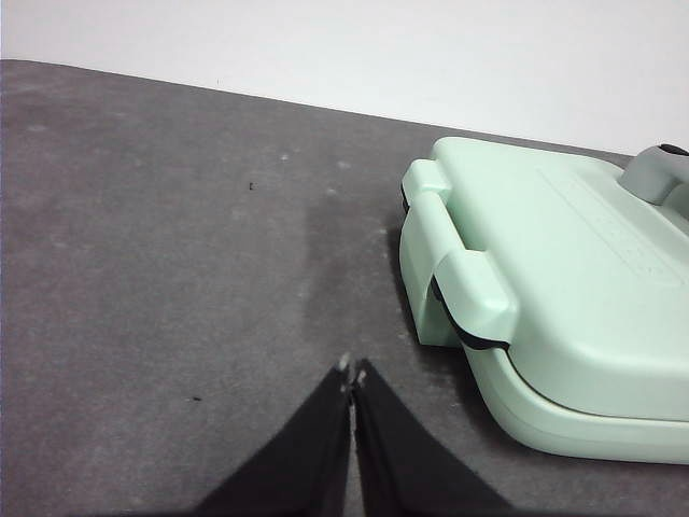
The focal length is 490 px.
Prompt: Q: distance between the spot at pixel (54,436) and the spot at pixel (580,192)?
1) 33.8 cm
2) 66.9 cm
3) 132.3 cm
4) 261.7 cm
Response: 1

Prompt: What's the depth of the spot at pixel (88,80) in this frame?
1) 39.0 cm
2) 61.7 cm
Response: 2

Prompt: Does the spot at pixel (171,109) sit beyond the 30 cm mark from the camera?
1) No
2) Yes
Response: 2

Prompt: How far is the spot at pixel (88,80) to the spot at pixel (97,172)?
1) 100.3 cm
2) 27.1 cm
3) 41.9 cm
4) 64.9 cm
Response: 2

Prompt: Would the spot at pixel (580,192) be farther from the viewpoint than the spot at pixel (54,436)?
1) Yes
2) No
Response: 1

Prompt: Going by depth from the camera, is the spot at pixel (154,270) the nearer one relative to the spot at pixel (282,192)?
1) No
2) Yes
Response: 2

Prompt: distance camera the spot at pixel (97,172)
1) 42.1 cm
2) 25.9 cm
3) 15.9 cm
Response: 1

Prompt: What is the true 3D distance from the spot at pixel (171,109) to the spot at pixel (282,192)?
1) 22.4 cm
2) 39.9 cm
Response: 1

